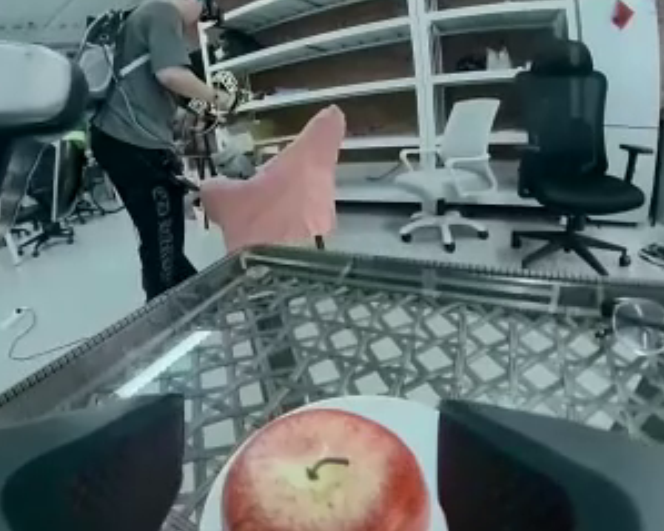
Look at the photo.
Distance of pixel <580, 12> from the lens (centimeters)? No need to be exact.
133 cm
Estimate how far from the lens pixel <491, 201> is. (Unit: centimeters) No need to be exact.
196 cm
Is pixel <487, 309> farther from the camera than pixel <67, 261>, or is it the other way around?
pixel <67, 261>
Guess how far pixel <294, 378> is from the lens. (Unit: centimeters) No need to be exact.
25 cm
Does pixel <536, 314> lie farther from the camera than pixel <518, 218>? (Y/N)
N
how far pixel <518, 218> from pixel <536, 314>
(Unit: centimeters) No need to be exact.
203 cm
What's the length of the vector from pixel <67, 261> to pixel <487, 309> (centimeters)? No need to be exact.
294 cm
Between pixel <294, 378> and pixel <491, 201>, how far is it (centimeters)? No need to be exact.
205 cm
